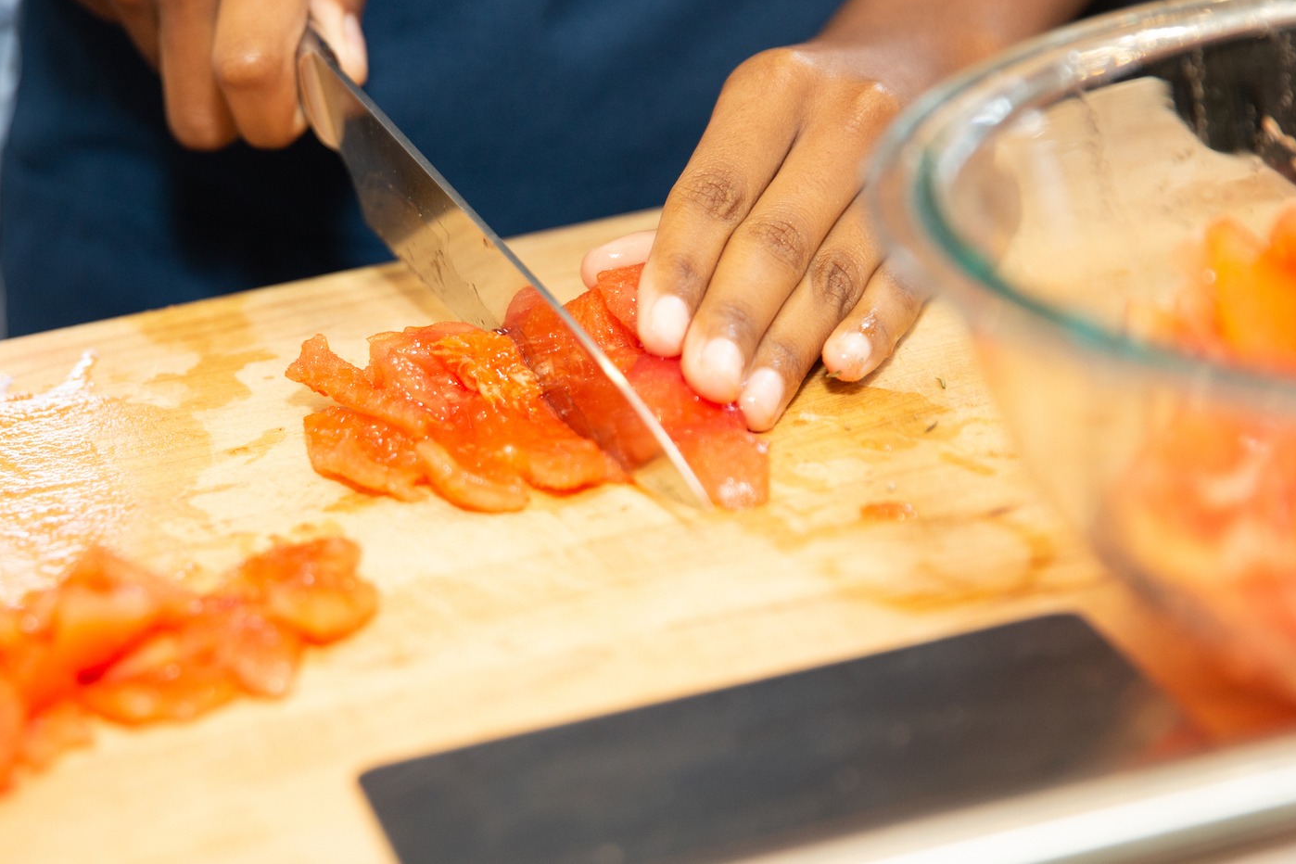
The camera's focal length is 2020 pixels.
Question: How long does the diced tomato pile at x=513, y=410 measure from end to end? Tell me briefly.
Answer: Around 12.6cm, longest side.

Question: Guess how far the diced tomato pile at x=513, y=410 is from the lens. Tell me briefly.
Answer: Estimated at 56.8cm.

